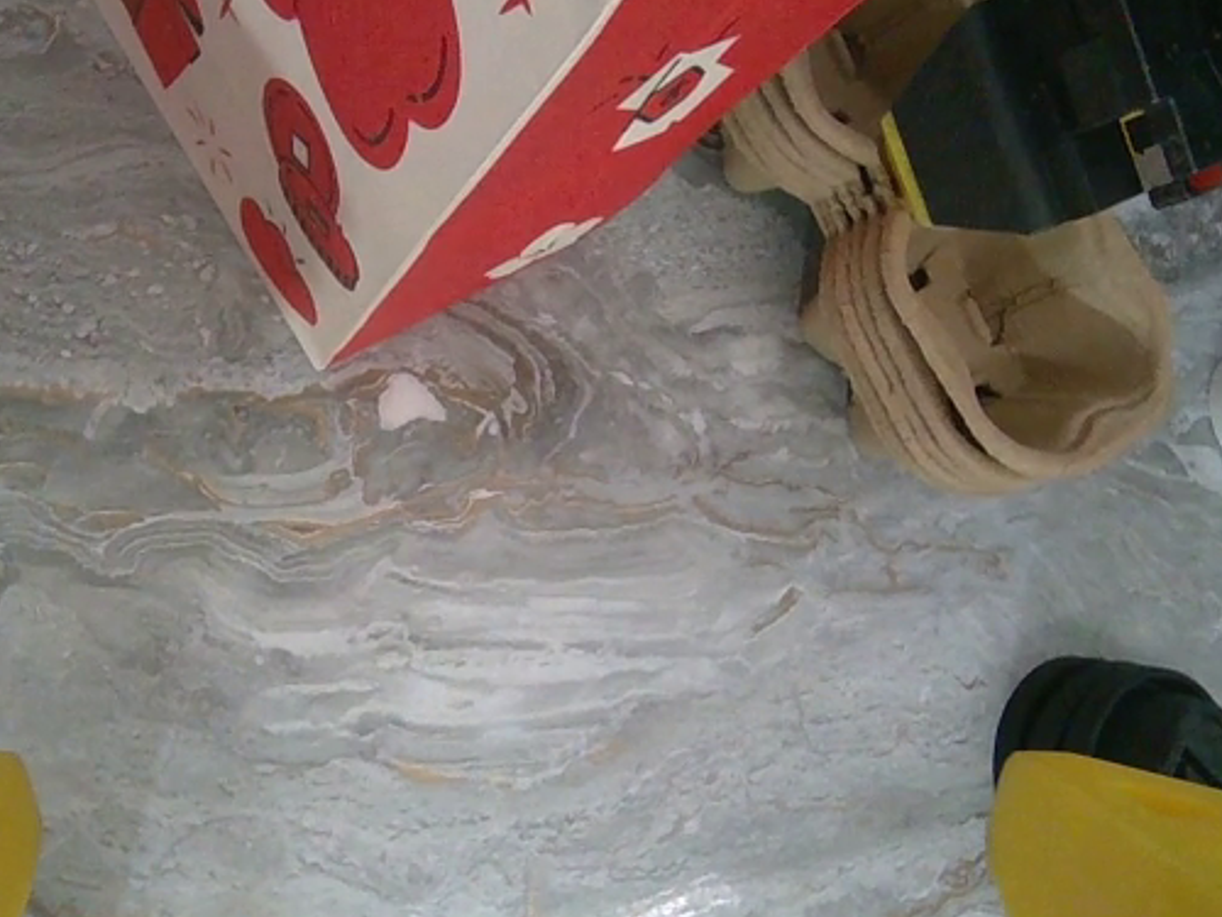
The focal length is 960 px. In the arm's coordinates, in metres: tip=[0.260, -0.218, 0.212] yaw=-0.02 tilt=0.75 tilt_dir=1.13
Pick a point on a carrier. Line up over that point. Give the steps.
Carrier: at (1000, 348)
Spot straight below the gripper: (269, 713)
Gap right in the image ≈ 0.252 m
Gap up in the image ≈ 0.127 m
Image right, in the arm's axes = (cos(yaw), sin(yaw)) = (cos(-0.02), sin(-0.02)) = (1.000, -0.020)
Image up, in the arm's axes = (-sin(yaw), cos(yaw)) = (0.020, 1.000)
Move = gap right · image right + gap up · image up = 0.252 · (1.000, -0.020) + 0.127 · (0.020, 1.000) = (0.255, 0.122) m
Target = tip + move = (0.260, -0.218) + (0.255, 0.122) = (0.515, -0.096) m
Distance to move = √(0.255² + 0.122²) = 0.283 m
Lined up before moving (within 0.02 m)? 0.283 ≥ 0.02, so no
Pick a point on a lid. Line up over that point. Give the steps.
Lid: at (1120, 715)
Spot straight below the gripper: (269, 713)
Gap right in the image ≈ 0.287 m
Gap up in the image ≈ -0.004 m
Image right, in the arm's axes = (cos(yaw), sin(yaw)) = (cos(-0.02), sin(-0.02)) = (1.000, -0.020)
Image up, in the arm's axes = (-sin(yaw), cos(yaw)) = (0.020, 1.000)
Move = gap right · image right + gap up · image up = 0.287 · (1.000, -0.020) + (-0.004) · (0.020, 1.000) = (0.287, -0.010) m
Target = tip + move = (0.260, -0.218) + (0.287, -0.010) = (0.547, -0.228) m
Distance to move = √(0.287² + (-0.010)²) = 0.287 m
Lined up before moving (within 0.02 m)? 0.287 ≥ 0.02, so no
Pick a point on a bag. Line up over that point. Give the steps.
Bag: at (441, 30)
Spot straight below the gripper: (269, 713)
Gap right in the image ≈ 0.003 m
Gap up in the image ≈ 0.114 m
Image right, in the arm's axes = (cos(yaw), sin(yaw)) = (cos(-0.02), sin(-0.02)) = (1.000, -0.020)
Image up, in the arm's axes = (-sin(yaw), cos(yaw)) = (0.020, 1.000)
Move = gap right · image right + gap up · image up = 0.003 · (1.000, -0.020) + 0.114 · (0.020, 1.000) = (0.005, 0.114) m
Target = tip + move = (0.260, -0.218) + (0.005, 0.114) = (0.265, -0.104) m
Distance to move = √(0.005² + 0.114²) = 0.114 m
Lined up before moving (within 0.02 m)? 0.114 ≥ 0.02, so no
